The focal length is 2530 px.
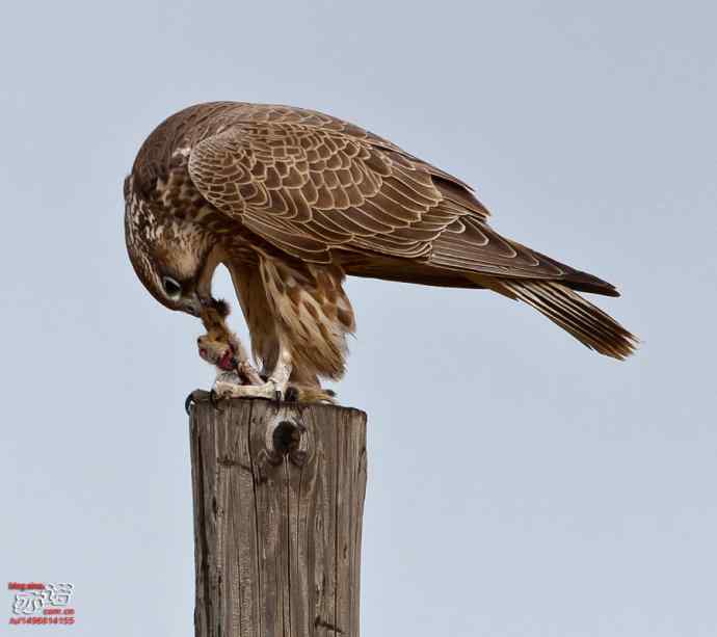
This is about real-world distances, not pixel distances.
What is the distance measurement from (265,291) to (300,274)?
572 mm

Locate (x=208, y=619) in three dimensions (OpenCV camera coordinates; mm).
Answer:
(-519, 1042, 8750)

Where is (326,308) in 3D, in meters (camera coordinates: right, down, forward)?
(-0.16, -0.05, 12.61)

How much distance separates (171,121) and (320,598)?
16.9 feet

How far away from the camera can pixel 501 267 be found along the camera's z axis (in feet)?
42.6

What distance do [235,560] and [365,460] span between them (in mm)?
929

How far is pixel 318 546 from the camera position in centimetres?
875

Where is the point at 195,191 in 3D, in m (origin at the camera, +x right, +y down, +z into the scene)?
(-0.81, -0.63, 12.62)

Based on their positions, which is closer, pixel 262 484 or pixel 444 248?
pixel 262 484

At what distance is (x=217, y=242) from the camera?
511 inches

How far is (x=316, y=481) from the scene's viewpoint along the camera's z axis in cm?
892

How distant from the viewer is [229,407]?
9.14 metres

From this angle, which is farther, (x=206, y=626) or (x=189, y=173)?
(x=189, y=173)

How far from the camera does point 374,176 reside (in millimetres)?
13516

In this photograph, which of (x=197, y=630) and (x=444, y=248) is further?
(x=444, y=248)

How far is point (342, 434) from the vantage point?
30.1ft

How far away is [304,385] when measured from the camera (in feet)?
41.8

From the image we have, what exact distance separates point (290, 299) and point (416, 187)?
1.44m

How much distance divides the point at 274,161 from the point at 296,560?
448cm

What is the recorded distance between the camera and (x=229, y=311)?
42.3ft

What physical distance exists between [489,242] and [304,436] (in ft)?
14.5
